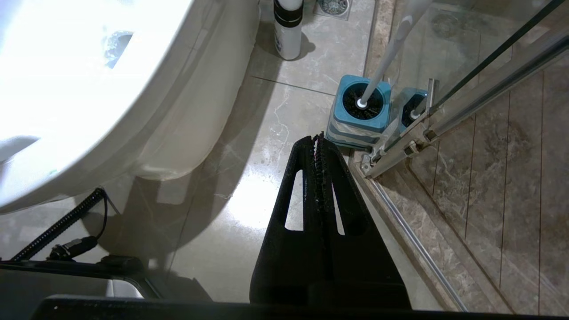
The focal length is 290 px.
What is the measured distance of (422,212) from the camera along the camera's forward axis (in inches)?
22.89

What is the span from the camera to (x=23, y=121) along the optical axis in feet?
1.352

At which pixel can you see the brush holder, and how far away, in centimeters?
(362, 106), 53.5 centimeters

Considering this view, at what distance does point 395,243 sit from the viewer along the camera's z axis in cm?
61.7

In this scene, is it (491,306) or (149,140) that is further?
(491,306)

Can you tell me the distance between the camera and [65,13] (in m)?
0.471

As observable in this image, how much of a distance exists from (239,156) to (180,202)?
6.48 inches

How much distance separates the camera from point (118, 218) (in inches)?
25.03

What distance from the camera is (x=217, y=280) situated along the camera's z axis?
0.587 meters

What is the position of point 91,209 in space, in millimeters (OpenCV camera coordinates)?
(-430, 110, 643)

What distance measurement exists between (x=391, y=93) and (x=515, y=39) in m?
0.294

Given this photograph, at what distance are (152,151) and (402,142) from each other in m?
0.363

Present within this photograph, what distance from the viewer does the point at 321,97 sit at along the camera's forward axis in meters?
0.706

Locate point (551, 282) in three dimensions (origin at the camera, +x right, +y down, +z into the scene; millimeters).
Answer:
(545, 249, 577)

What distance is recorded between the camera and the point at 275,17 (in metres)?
0.604

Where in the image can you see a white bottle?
[288,27]

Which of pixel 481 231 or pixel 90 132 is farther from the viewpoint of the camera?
pixel 481 231

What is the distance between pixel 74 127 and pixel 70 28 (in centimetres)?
30.6

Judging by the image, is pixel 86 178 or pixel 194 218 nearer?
pixel 86 178
